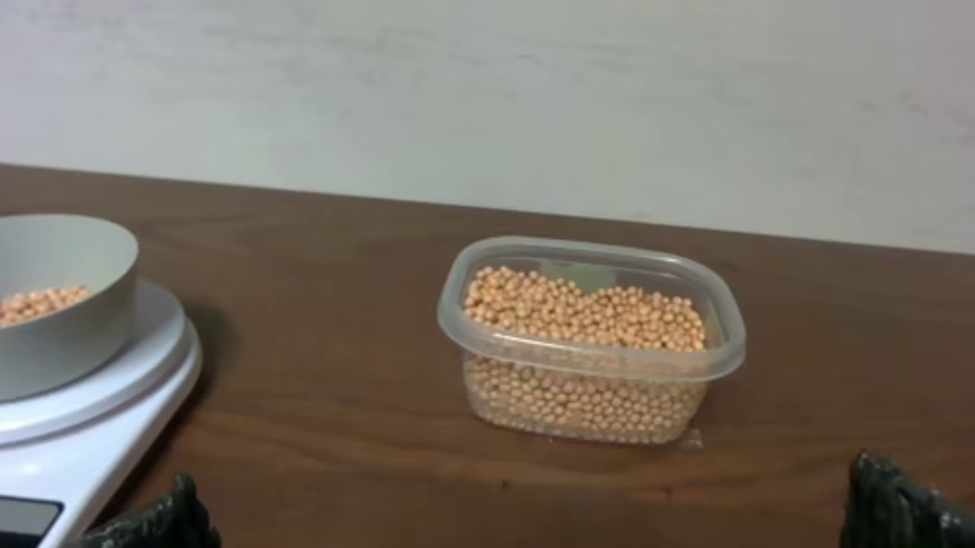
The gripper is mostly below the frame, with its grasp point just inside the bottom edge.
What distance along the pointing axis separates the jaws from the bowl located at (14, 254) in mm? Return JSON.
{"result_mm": 249}

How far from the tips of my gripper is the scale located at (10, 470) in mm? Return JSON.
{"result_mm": 284}

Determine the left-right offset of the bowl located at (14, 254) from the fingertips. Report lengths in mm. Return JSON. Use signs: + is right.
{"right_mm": -271}

